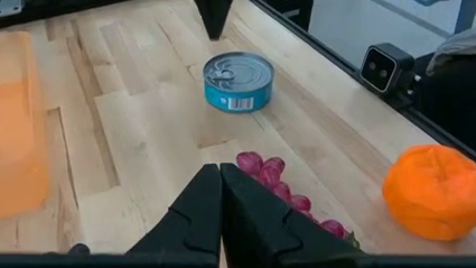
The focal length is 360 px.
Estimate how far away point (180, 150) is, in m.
0.389
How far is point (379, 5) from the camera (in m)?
2.531
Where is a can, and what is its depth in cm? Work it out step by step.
Position in the image: (236, 71)
Endpoints: (205, 82), (271, 82)
Span in pixels = 271 - 205 = 66 px
Physical span ~ 7.6 cm
Distance = focal length * physical span / span in pixels = 360 * 7.6 / 66 = 41.5 cm
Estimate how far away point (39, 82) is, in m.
0.505
